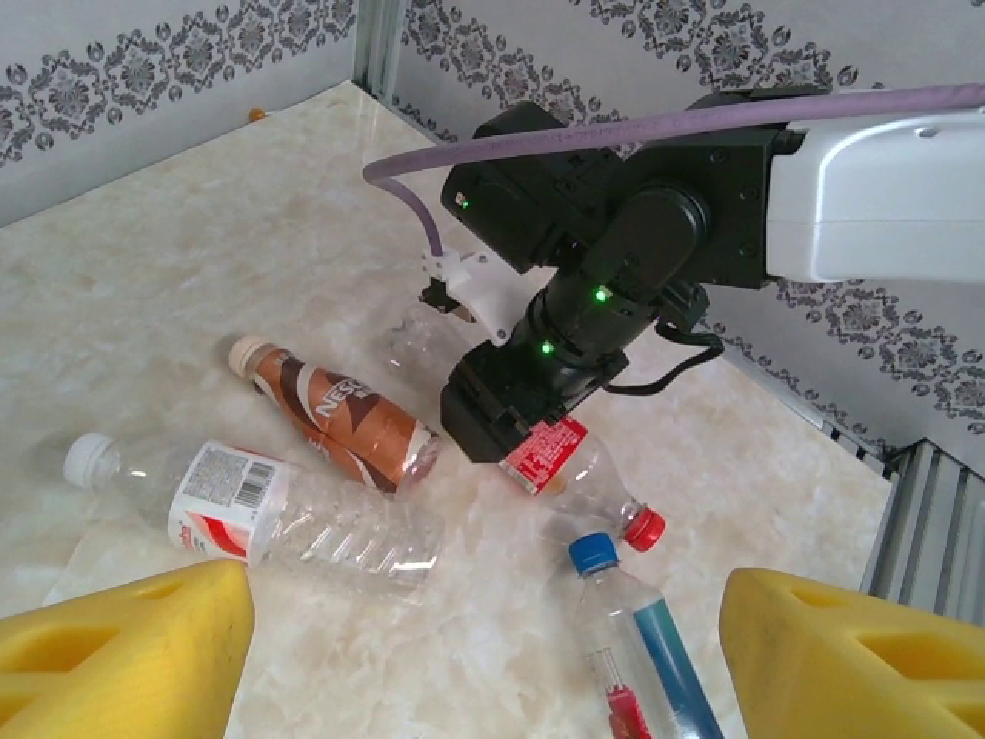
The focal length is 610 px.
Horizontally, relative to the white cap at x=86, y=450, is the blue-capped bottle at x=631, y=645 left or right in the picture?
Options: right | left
right
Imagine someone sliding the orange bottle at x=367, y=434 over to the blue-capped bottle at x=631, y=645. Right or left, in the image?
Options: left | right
right
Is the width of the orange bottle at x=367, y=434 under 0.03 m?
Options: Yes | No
No
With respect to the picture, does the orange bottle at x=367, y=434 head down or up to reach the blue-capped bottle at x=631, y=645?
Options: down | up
down
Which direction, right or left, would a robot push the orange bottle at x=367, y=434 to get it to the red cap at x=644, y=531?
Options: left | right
right
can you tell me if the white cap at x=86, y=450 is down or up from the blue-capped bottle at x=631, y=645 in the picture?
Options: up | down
up
